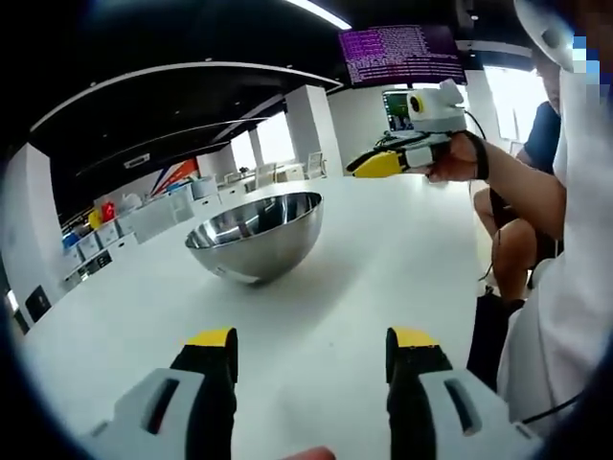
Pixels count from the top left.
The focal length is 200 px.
**Question:** If I'm looking through this camera, how far away is the point at (349, 102)?
**Answer:** 3.982 meters

**Question:** From where this photo was taken, how far away is the point at (157, 250)?
**Answer:** 0.565 meters

**Question:** Tell me which of the point at (224, 247) and the point at (396, 274) is more distant from the lens.
**Answer:** the point at (396, 274)

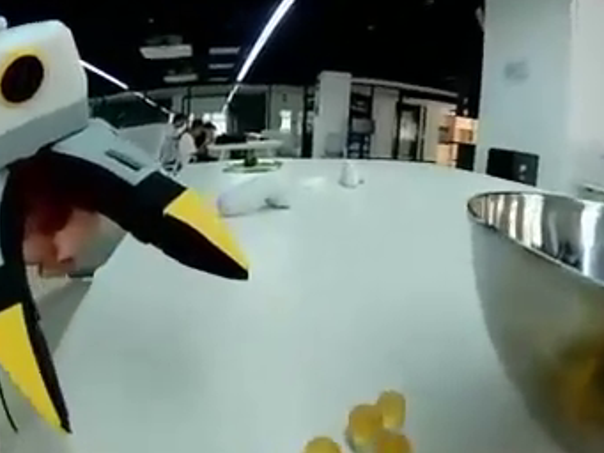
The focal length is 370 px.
**Question:** If I'm looking through this camera, how far away is the point at (379, 124)?
**Answer:** 5.845 meters

**Question:** From where this photo was taken, how far away is the point at (232, 112)?
**Answer:** 6.346 meters

**Question:** Tell me which of the point at (537, 105) and the point at (202, 368) is more distant from the lens.
**Answer:** the point at (537, 105)

